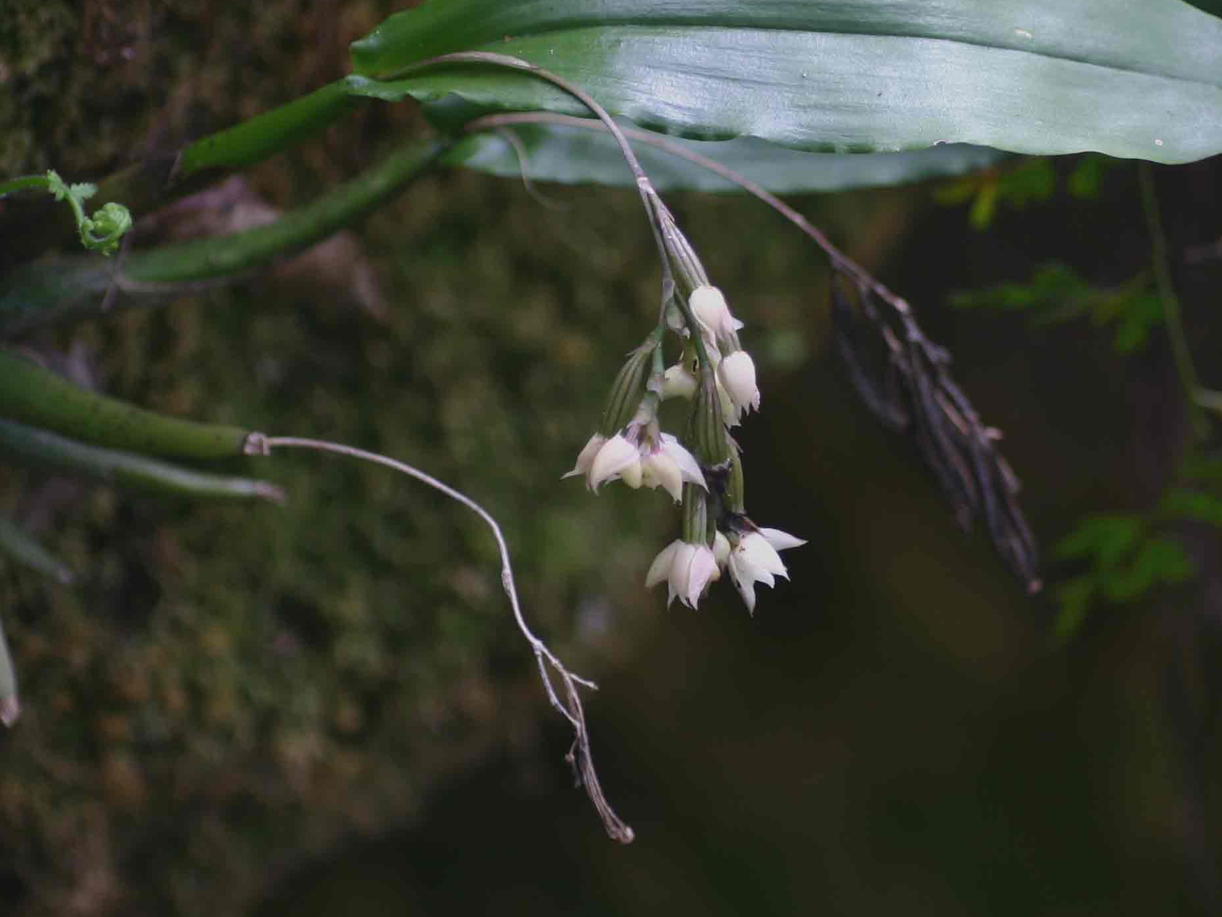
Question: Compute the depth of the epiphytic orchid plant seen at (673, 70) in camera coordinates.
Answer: around 0.198 metres

